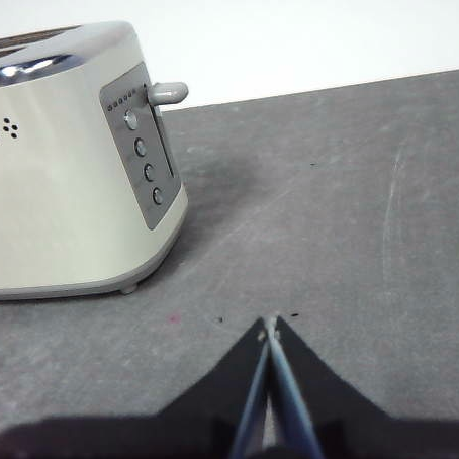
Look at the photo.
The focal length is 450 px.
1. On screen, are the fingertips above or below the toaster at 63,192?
below
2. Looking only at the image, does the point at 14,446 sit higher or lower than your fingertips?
lower
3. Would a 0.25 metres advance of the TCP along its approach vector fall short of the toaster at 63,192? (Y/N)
N
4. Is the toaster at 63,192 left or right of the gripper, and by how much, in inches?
5.5 to the left
